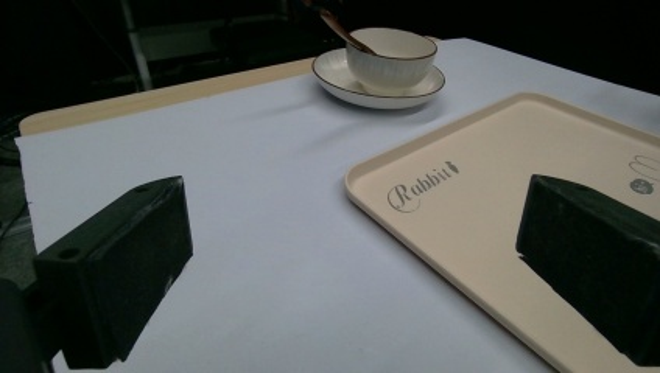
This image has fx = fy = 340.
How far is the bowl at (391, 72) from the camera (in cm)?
40.9
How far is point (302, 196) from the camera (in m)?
0.29
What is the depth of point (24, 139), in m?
0.33
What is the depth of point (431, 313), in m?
0.22
